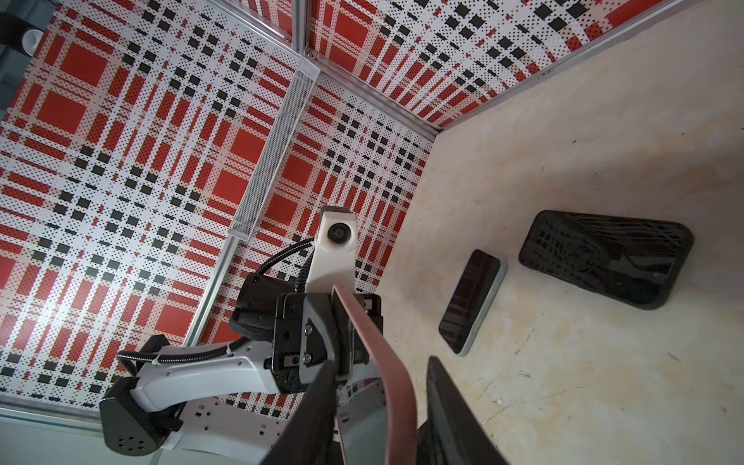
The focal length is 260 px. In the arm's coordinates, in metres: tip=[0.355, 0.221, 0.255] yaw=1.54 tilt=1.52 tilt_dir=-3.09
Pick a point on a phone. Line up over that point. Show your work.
Phone: pixel (484, 272)
Where the gripper would land: below the image
Offset right in the image: about -0.059 m
Offset up in the image: about 0.242 m
Image right, in the arm's axes = (cos(yaw), sin(yaw)) = (cos(1.54), sin(1.54)) = (0.031, 1.000)
Image up, in the arm's axes = (-sin(yaw), cos(yaw)) = (-1.000, 0.031)
Move = offset right * image right + offset up * image up = -0.059 * (0.031, 1.000) + 0.242 * (-1.000, 0.031) = (-0.244, -0.051) m
New position = tip + move = (0.355, 0.221) + (-0.244, -0.051) = (0.111, 0.170) m
Length of the move = sqrt((-0.244)^2 + (-0.051)^2) = 0.249 m
Lined up before the move (within 0.02 m)? 0.249 >= 0.02, so no
